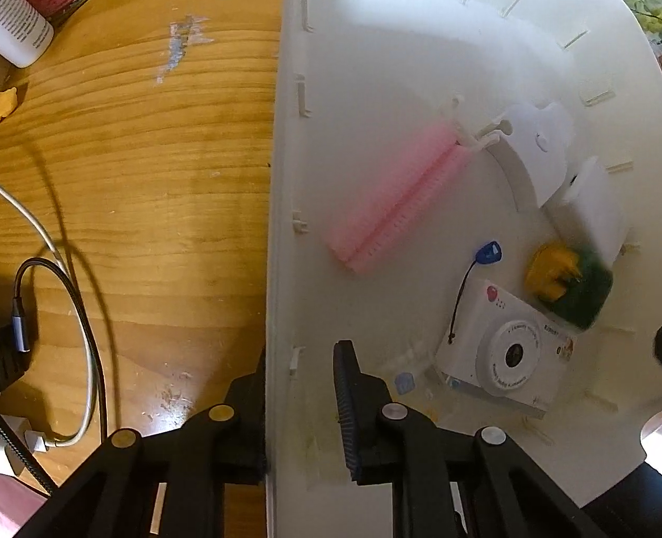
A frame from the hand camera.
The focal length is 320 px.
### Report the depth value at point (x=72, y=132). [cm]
Roughly 22.5 cm

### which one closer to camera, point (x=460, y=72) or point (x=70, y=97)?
Point (x=460, y=72)

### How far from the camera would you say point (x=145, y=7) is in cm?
Roughly 22.9 cm

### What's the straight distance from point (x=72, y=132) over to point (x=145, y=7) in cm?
Roughly 16.7 cm

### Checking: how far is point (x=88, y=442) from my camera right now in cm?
Roughly 23.0 cm

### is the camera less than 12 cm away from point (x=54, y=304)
No

